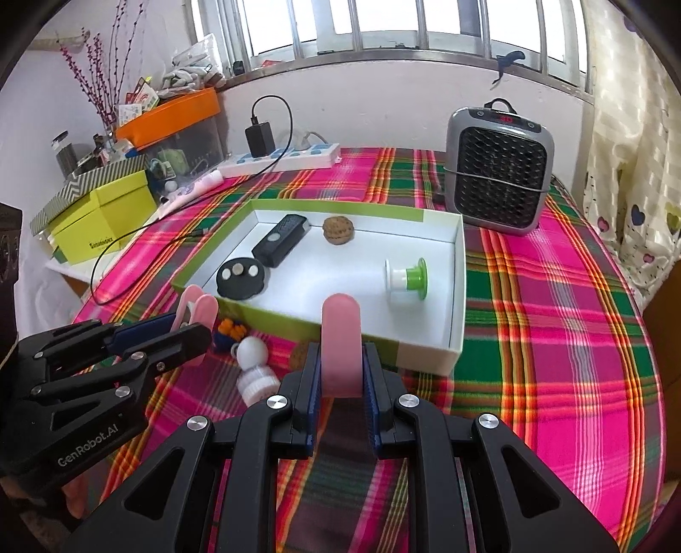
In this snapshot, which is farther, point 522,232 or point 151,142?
point 151,142

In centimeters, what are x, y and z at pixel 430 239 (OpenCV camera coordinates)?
(9.2, -4.6, 24.9)

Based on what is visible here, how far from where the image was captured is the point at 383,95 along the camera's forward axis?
44.5 cm

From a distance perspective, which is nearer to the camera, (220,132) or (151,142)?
(151,142)

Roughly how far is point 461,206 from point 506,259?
0.073 meters

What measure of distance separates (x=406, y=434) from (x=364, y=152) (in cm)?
50.2

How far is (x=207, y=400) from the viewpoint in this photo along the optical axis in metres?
0.163

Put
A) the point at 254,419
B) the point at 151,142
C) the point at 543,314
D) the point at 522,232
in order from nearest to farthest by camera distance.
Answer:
the point at 254,419
the point at 543,314
the point at 522,232
the point at 151,142

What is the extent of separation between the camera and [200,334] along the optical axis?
5.03 inches

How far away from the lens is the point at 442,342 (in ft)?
0.571

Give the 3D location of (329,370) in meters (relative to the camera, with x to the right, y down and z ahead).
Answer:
(-0.004, 0.035, 0.104)

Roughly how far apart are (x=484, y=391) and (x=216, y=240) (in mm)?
276

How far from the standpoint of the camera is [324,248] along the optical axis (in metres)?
0.260

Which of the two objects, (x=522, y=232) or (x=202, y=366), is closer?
(x=202, y=366)

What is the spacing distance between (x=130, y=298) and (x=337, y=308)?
11.73 inches

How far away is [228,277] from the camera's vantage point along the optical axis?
222 millimetres

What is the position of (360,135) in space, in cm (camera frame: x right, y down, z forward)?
(5.0, -33.8, 52.4)

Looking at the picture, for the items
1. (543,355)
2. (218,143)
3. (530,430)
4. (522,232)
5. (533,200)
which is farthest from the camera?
(218,143)

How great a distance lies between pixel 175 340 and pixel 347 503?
130 millimetres

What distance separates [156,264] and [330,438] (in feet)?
1.036

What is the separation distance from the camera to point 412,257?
0.777 ft

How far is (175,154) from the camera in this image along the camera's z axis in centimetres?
45.5

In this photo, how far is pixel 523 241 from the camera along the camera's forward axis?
0.237 metres
